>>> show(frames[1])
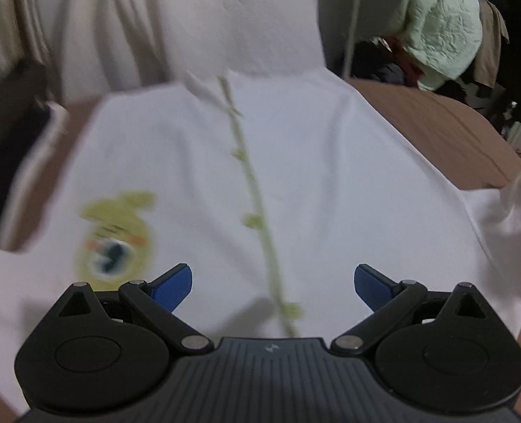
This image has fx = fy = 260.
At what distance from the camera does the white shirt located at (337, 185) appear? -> Approximately 29.9 cm
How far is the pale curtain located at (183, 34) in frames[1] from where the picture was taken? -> Approximately 55.0 cm
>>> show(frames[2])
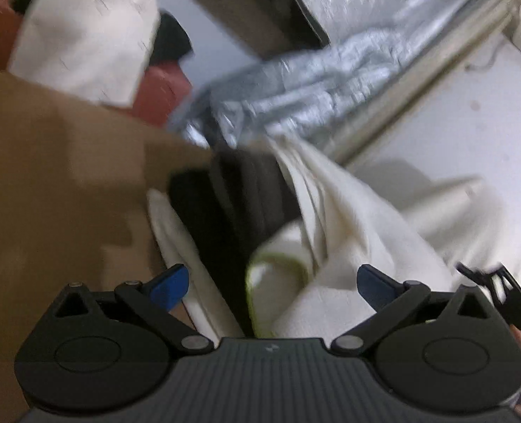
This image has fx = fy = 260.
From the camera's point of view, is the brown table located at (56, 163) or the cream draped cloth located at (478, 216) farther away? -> The cream draped cloth
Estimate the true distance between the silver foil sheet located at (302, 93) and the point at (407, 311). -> Approximately 90.2 cm
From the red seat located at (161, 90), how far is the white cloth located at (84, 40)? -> Approximately 19.0 cm
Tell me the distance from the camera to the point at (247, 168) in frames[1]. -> Approximately 30.9 cm
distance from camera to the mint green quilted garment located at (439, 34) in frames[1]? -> Approximately 69.6 cm
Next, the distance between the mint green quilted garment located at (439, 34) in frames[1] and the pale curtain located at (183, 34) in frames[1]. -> Approximately 96.9 cm
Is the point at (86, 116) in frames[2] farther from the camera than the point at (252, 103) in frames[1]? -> No
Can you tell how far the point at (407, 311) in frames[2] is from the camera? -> Approximately 7.2 cm
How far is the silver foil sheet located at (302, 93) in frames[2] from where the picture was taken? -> Approximately 85.0 cm
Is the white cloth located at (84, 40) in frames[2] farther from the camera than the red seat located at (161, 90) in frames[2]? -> No
